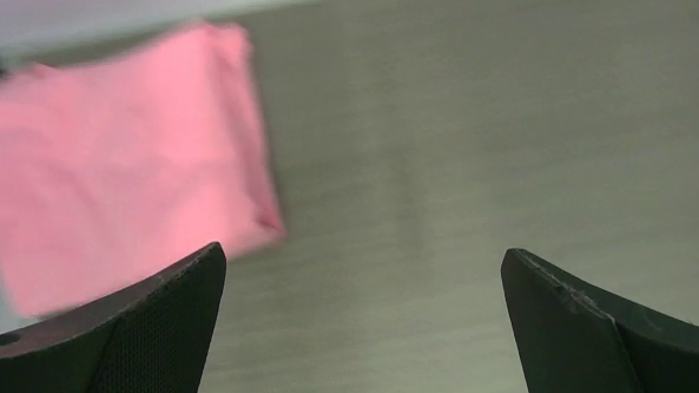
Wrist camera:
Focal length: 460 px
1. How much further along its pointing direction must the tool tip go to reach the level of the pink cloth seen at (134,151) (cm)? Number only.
20.8
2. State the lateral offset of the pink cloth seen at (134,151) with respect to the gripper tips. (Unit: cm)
left by 20.7
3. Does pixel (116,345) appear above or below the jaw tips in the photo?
below
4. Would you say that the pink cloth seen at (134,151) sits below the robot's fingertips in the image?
no
